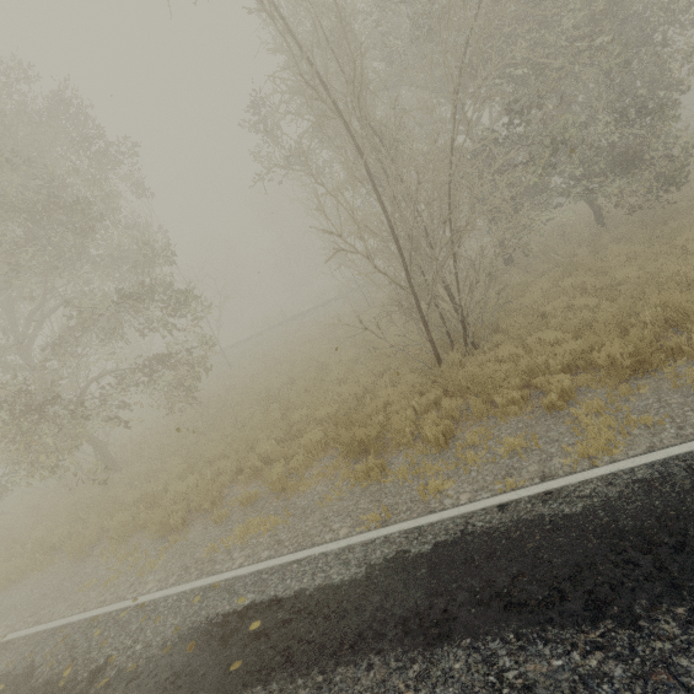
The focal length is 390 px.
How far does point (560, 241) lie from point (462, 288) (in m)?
10.8

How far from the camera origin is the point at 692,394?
5.91 m

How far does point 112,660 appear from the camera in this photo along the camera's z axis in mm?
5596

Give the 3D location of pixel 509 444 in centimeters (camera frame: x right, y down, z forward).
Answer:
(264, 158, 655)

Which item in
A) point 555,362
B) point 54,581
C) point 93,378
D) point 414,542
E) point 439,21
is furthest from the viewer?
point 93,378

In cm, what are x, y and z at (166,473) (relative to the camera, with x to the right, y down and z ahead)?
(-590, 412, 1269)

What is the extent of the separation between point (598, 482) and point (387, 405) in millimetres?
5716

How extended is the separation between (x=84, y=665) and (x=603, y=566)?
713cm

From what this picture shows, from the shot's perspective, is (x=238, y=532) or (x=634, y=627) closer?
(x=634, y=627)

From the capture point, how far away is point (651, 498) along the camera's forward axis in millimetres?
4423

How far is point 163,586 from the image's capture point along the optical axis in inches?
278

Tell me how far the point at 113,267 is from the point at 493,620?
17.2m

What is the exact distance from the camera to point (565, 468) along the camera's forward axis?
558cm

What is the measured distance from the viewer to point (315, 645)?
14.6 feet

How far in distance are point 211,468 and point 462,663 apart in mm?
9257

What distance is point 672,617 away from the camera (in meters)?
3.31

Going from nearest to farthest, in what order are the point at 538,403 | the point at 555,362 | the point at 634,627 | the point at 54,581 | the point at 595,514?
the point at 634,627, the point at 595,514, the point at 538,403, the point at 555,362, the point at 54,581

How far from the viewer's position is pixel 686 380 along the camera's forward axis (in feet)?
20.5

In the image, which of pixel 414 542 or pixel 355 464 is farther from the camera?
pixel 355 464

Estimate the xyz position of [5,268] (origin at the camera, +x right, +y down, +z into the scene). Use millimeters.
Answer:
(-8909, -2051, 9907)

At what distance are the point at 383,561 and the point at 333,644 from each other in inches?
44.9

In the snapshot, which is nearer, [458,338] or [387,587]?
[387,587]
